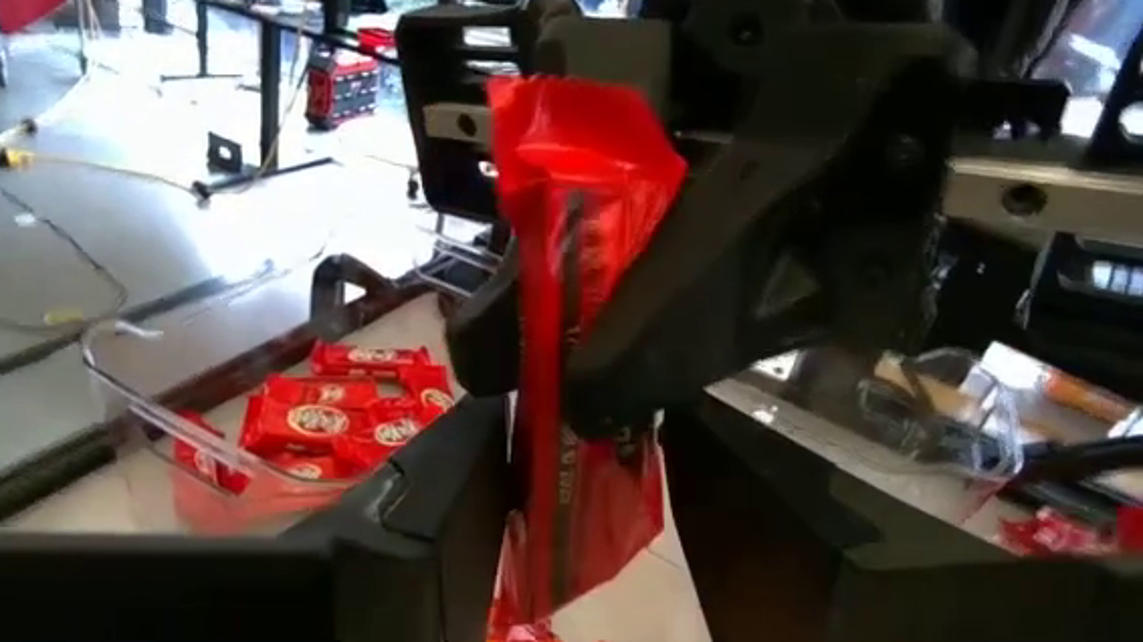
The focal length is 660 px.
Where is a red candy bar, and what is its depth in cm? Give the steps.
Position in the image: (338, 360)
Edges: (311, 358), (430, 362)
Size in pixels = sqrt((430 - 311)^2 + (362 - 358)^2) = 119 px
Real size ≈ 8.8 cm
Distance from the camera = focal length * real size / size in pixels = 660 * 8.8 / 119 = 48.8 cm
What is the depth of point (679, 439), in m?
0.09
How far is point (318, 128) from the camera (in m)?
3.62
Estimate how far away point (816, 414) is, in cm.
56.2
